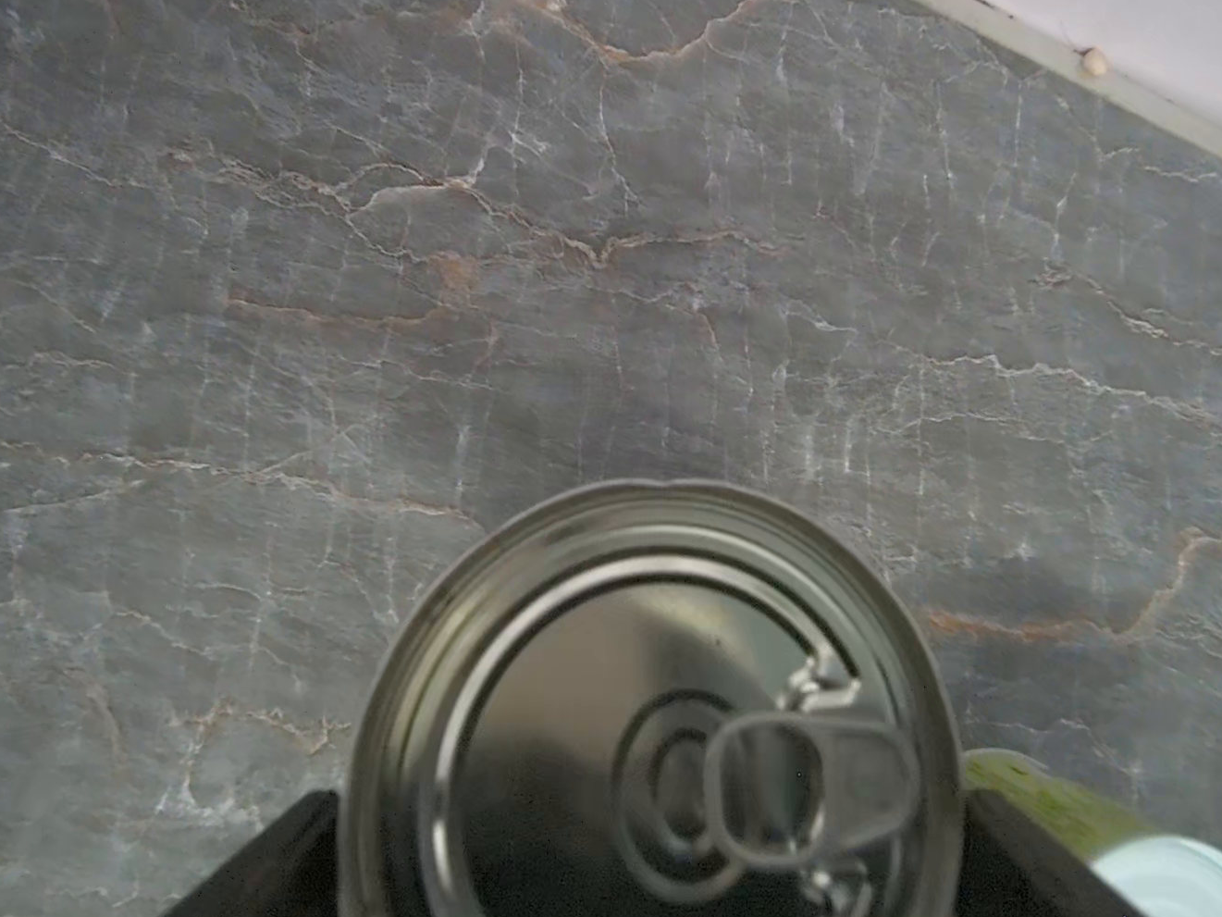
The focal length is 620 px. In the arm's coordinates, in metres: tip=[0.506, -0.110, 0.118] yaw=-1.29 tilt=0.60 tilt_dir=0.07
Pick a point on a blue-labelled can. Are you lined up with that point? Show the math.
Blue-labelled can: pixel (648, 770)
Spot straight below the gripper: (641, 822)
Gap right in the picture ≈ 0.000 m
Gap up in the picture ≈ 0.009 m
Picture right, in the arm's axes = (cos(yaw), sin(yaw)) = (cos(-1.29), sin(-1.29)) = (0.277, -0.961)
Picture up, in the arm's axes = (-sin(yaw), cos(yaw)) = (0.961, 0.277)
Move = gap right × picture right + gap up × picture up = 0.000 × (0.277, -0.961) + 0.009 × (0.961, 0.277) = (0.009, 0.002) m
Goal = tip + move = (0.506, -0.110) + (0.009, 0.002) = (0.515, -0.108) m
Distance to move = √(0.009² + 0.002²) = 0.009 m
Lined up (within 0.02 m)? 0.009 < 0.02, so yes
